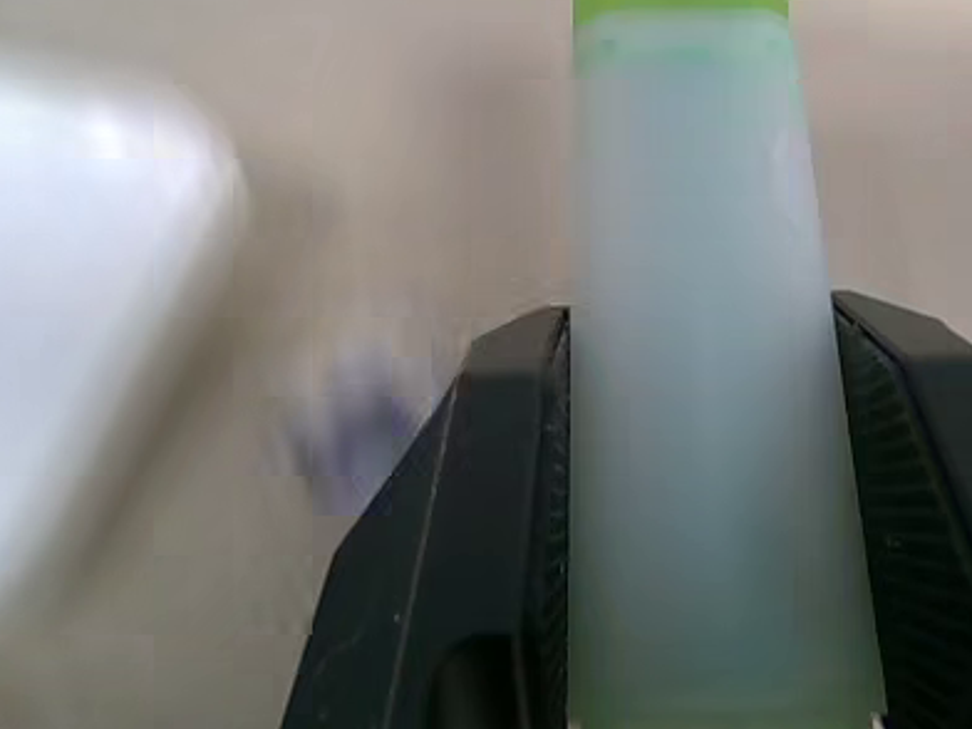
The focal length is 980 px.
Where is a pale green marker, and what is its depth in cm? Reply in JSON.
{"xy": [725, 685], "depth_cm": 7.4}
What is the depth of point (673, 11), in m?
0.099
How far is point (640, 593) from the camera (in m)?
0.076
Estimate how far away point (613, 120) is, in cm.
9.5
